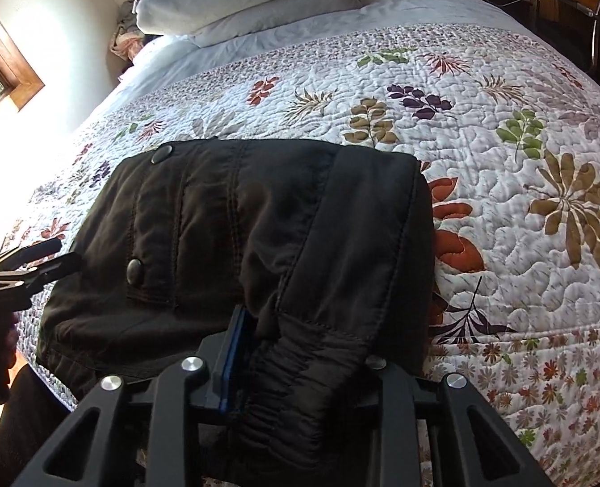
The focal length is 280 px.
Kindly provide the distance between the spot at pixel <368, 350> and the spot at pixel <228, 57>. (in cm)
82.7
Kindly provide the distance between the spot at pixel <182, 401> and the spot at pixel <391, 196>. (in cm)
11.7
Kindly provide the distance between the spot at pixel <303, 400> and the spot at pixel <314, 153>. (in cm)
12.0
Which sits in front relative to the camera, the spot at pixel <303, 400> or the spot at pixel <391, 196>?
spot at pixel <303, 400>
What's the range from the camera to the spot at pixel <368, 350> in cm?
9.7
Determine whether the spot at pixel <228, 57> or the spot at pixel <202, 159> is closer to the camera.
spot at pixel <202, 159>
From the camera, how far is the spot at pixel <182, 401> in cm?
6.0
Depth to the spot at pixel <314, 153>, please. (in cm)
14.4
